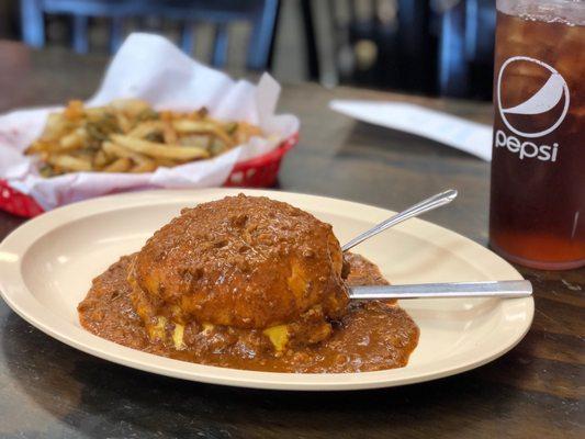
(1) How far does the camera sit from the food on plate at (x=249, y=293)?
Solution: 74.1 centimeters
(2) camera to the pile of french fries distance pls
Solution: 98.1 centimeters
(3) Let me know the depth of the point at (x=415, y=340).
Solution: 78.0 centimeters
(4) Which is at a greater distance from the camera, the point at (x=324, y=293) or the point at (x=452, y=181)?
Solution: The point at (x=452, y=181)
(5) What's the z-distance of the point at (x=223, y=328) from the camera?
Solution: 75.3 centimeters
(6) How far apart, point to point, are the food on plate at (x=249, y=293) and the pile of french fries at (x=131, y=137)?
Solution: 27.8 centimeters
(7) Estimate, in the real 3D scene, the distance from the point at (x=223, y=328) to the point at (x=415, y=340).
Solution: 11.6 centimeters
